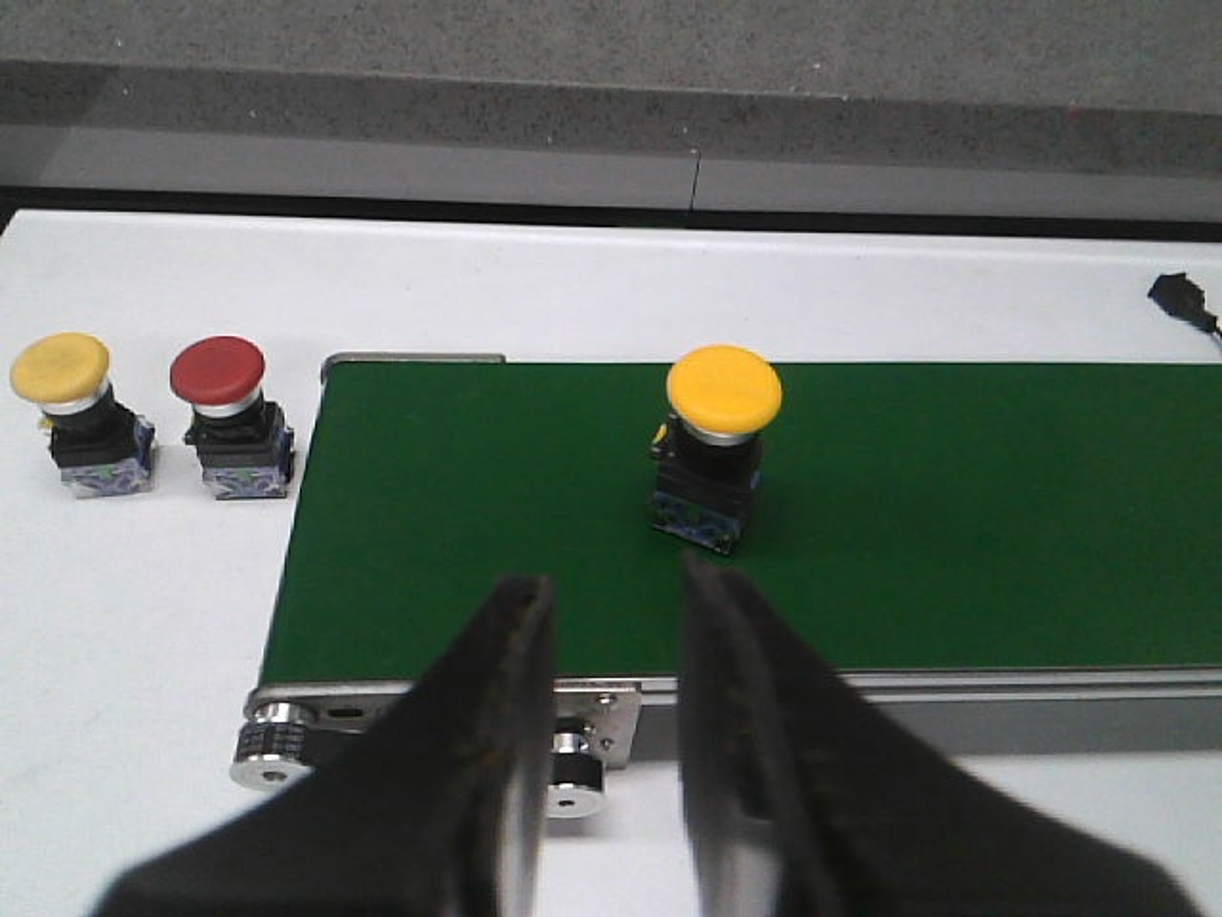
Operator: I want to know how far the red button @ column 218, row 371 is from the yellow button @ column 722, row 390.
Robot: Approx. 22.0 cm.
